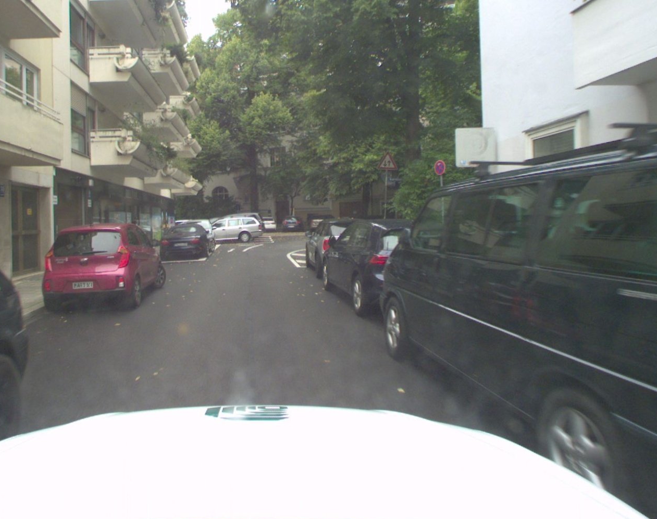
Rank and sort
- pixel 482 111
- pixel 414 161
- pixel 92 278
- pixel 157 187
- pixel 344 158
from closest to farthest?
1. pixel 92 278
2. pixel 482 111
3. pixel 414 161
4. pixel 157 187
5. pixel 344 158

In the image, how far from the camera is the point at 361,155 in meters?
39.2

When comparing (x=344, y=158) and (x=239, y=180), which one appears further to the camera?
(x=239, y=180)

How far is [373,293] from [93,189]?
12615mm

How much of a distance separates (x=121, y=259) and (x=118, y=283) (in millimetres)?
402

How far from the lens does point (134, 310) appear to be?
8.04 meters

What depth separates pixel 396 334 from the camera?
5703 mm

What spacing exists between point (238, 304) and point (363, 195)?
126 ft

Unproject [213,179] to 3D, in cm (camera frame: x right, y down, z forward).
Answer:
(-1384, -931, 5835)

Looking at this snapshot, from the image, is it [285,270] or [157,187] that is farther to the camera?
[157,187]

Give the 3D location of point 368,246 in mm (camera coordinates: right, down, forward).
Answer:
(524, -191, 7635)

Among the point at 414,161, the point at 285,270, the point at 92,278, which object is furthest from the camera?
the point at 414,161

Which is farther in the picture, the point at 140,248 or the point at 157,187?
the point at 157,187

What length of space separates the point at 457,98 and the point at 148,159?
1242 cm

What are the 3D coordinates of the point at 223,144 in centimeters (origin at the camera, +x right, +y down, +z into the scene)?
(-909, -968, 4194)

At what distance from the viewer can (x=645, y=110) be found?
7751 millimetres

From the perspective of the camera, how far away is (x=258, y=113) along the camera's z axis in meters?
41.1

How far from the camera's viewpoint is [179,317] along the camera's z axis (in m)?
7.47

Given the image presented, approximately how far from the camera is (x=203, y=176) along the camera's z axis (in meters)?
47.3

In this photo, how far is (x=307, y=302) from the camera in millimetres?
8820

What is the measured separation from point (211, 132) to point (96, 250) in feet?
116

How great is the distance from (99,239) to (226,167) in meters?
41.8

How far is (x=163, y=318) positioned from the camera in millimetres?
7634
